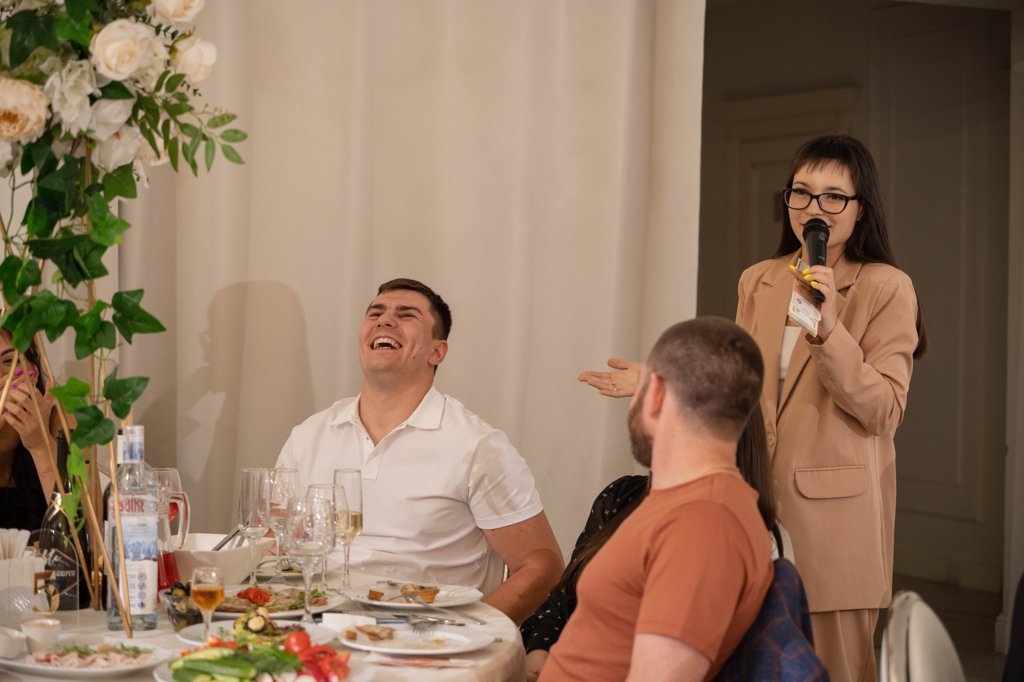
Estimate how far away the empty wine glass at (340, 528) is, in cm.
377.5
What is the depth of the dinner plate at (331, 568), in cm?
404.7
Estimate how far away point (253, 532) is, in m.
3.82
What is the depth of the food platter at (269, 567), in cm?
404.7
